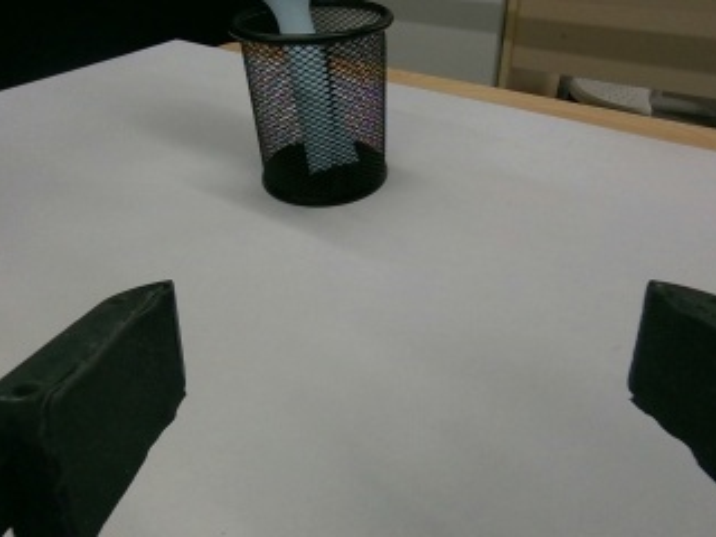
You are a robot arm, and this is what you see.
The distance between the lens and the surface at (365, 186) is 29.9 centimetres.
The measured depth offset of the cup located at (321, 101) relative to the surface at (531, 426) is 8.4 centimetres.
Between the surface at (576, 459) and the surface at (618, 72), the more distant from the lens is the surface at (618, 72).
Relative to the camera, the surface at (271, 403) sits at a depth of 18.6 centimetres.
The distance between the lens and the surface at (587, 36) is 125.6 centimetres.
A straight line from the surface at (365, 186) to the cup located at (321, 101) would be 6.1 centimetres long.
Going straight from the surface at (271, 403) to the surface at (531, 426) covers 9.6 centimetres.
